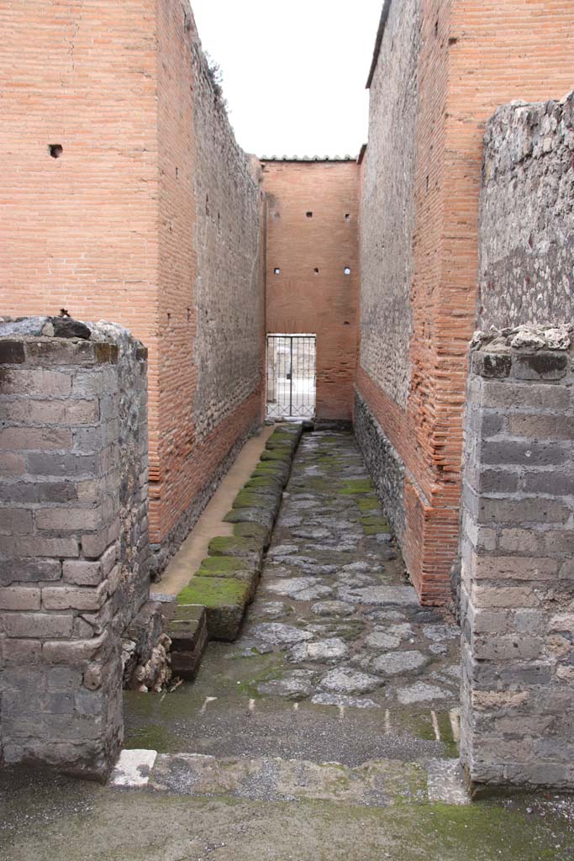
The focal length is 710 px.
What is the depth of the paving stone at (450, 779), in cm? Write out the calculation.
Endpoints: (449, 758), (449, 804)
Real span ~ 22.9 cm
Apparent span = 804 - 758 = 46 px
Depth = focal length * real span / apparent span = 710 * 22.9 / 46 = 353.5 cm
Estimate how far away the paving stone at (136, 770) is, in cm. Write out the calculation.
Endpoints: (111, 783), (156, 751)
Real span ~ 28.6 cm
Apparent span = sqrt((156 - 111)**2 + (783 - 751)**2) = 55 px
Depth = focal length * real span / apparent span = 710 * 28.6 / 55 = 369.2 cm
